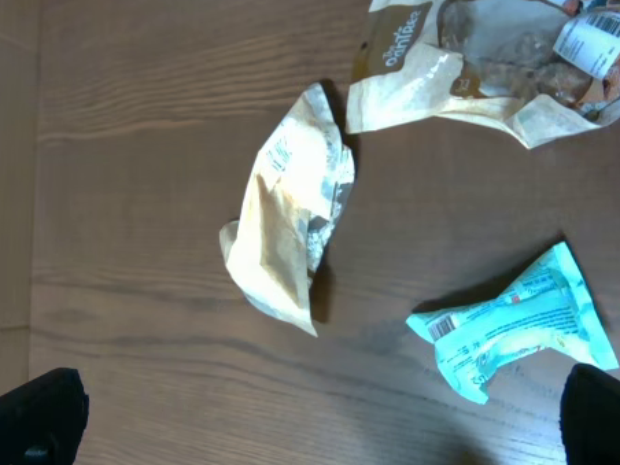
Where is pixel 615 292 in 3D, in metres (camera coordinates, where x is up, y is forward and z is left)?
(-0.042, 0.317, -0.214)

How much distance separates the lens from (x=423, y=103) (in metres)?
0.353

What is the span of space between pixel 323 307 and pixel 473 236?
0.477ft

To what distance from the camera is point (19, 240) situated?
58.8cm

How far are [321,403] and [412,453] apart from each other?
0.087 m

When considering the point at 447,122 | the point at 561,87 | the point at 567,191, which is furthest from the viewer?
the point at 447,122

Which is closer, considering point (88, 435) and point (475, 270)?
point (475, 270)

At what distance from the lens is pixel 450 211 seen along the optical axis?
36.7 centimetres

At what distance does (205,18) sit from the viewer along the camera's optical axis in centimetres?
48.8

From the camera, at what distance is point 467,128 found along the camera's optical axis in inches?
14.35

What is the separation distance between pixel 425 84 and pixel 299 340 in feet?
0.816

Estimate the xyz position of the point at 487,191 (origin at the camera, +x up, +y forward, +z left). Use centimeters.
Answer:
(3.2, 35.6, -14.0)

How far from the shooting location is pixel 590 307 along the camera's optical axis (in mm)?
301

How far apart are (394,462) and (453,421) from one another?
0.064m

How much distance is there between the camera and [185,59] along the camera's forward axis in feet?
1.629

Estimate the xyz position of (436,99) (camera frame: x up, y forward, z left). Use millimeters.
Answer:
(104, 352, -99)

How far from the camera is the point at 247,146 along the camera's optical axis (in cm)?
45.5

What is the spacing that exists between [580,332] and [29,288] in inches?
25.20

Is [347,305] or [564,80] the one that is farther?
[347,305]

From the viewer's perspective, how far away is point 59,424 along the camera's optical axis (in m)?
0.086

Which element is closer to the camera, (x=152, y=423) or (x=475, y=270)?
(x=475, y=270)

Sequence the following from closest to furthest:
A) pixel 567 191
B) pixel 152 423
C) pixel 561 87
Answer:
pixel 561 87 < pixel 567 191 < pixel 152 423

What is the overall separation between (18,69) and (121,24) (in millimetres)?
172
